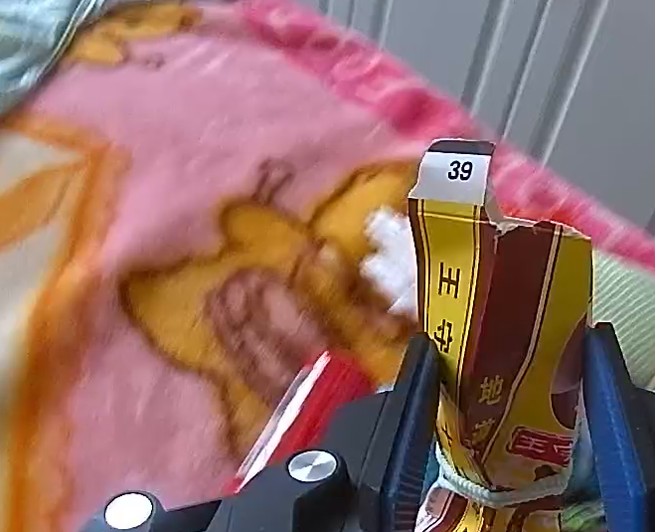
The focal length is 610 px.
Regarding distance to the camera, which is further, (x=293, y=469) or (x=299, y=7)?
(x=299, y=7)

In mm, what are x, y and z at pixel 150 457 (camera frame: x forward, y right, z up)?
(256, -82, -84)

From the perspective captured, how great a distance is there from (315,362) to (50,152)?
0.250 meters

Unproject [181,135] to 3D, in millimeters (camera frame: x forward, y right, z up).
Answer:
(410, -104, 86)

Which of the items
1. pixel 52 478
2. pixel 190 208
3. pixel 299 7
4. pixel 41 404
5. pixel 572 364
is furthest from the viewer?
pixel 299 7

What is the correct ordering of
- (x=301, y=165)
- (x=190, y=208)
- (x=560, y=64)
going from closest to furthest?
1. (x=190, y=208)
2. (x=301, y=165)
3. (x=560, y=64)

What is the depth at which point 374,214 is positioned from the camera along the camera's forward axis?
1.180ft

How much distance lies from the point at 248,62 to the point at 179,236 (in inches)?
8.05

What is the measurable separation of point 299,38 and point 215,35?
7.7 cm

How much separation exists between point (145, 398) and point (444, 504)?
178mm

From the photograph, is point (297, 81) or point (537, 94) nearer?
point (297, 81)

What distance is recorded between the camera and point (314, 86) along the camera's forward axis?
0.468 meters

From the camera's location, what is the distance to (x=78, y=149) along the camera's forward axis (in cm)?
39.1

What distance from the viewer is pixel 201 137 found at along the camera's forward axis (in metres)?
0.411

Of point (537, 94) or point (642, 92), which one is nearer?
point (642, 92)

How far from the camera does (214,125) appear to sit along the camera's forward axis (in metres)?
0.420

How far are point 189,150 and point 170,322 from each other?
139mm

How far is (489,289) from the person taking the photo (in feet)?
0.382

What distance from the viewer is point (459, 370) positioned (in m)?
0.121

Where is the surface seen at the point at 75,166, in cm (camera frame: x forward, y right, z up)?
(38.0, -17.1, 6.0)

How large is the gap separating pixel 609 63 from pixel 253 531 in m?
0.915

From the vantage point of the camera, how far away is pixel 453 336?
0.122 meters

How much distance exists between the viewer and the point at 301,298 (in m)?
0.322
